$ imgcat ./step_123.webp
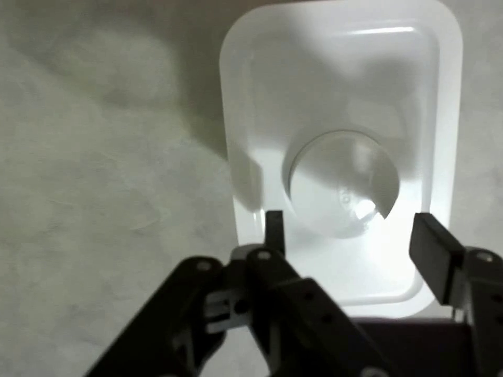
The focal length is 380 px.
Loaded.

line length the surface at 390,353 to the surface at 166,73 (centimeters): 29
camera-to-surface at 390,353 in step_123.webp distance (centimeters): 8
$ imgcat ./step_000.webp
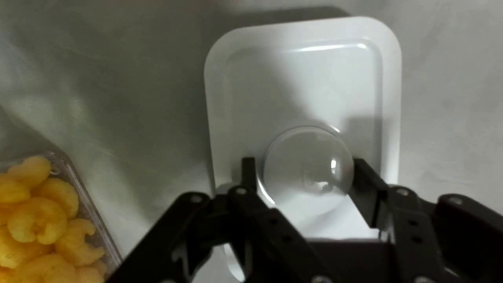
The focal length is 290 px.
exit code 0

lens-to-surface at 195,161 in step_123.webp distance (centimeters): 35
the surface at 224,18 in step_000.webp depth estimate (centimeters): 18
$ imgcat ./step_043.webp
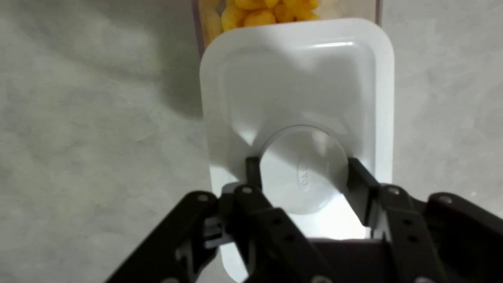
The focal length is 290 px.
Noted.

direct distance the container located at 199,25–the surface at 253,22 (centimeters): 7
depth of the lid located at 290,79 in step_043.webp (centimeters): 16
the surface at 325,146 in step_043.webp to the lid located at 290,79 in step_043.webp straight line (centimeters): 4
